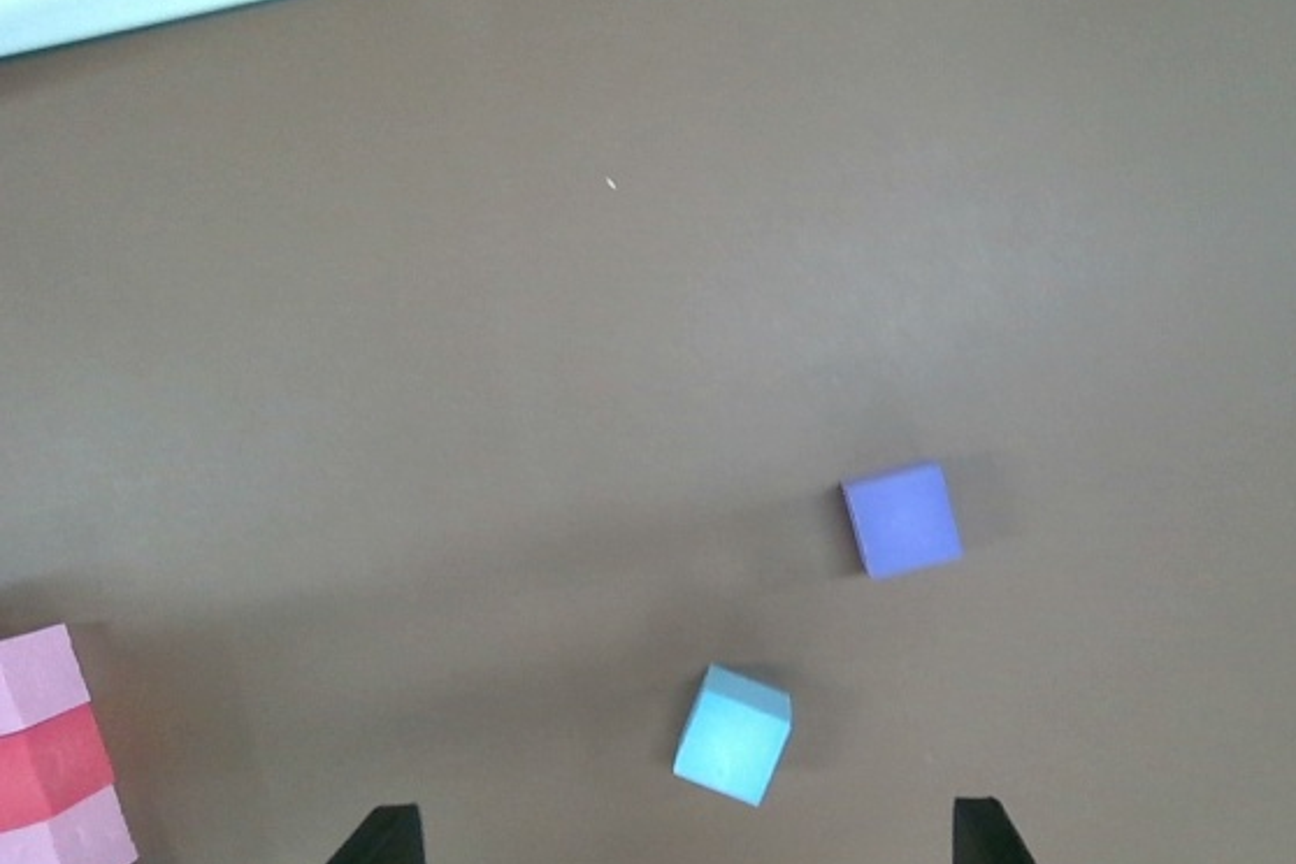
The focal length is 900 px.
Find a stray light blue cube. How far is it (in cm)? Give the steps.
Location: (739, 718)
Edges: (714, 790), (756, 682)
Size in the image = sqrt((756 - 714)**2 + (790 - 682)**2) = 116 px
True size ~ 7.5 cm
Depth = focal length * true size / size in the image = 900 * 7.5 / 116 = 58.2 cm
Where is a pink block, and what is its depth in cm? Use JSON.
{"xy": [59, 858], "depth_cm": 59.5}
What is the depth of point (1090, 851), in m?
0.64
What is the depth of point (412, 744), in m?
0.64
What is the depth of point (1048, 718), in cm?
62.7
